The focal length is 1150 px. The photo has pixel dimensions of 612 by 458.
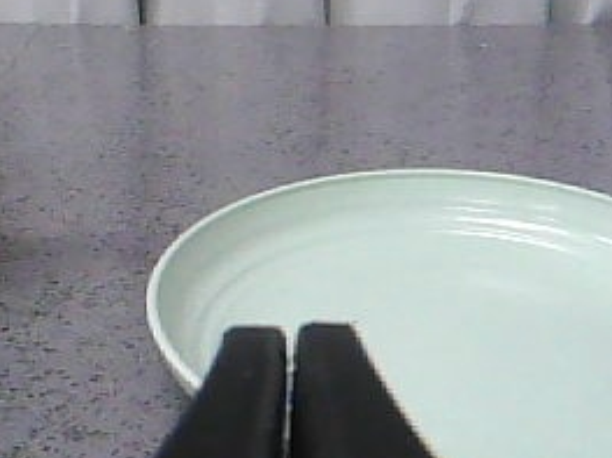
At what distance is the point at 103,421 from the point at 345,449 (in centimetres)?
27.2

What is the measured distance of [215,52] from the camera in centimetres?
72.1

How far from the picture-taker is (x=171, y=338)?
1.162 ft

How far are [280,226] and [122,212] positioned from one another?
0.306 feet

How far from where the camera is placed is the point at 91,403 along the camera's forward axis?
36.2cm

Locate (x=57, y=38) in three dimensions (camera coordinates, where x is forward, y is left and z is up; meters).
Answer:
(0.746, 0.163, 0.125)

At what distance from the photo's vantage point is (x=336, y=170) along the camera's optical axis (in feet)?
1.779

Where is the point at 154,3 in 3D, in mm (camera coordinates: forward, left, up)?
(787, 104, 156)

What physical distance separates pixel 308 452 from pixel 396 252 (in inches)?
13.41

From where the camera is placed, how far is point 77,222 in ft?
1.591

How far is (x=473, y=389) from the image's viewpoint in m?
0.359

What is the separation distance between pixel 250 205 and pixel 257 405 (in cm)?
33.5

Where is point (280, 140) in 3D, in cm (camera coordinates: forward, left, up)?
(57.7, 1.2, 4.4)

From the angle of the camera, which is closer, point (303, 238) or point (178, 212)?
point (303, 238)

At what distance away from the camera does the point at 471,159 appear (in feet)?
1.823

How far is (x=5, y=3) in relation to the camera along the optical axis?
78.5cm

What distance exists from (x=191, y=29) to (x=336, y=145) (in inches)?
9.53

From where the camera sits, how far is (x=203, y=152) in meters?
0.563

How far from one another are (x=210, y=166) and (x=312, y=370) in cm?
44.3
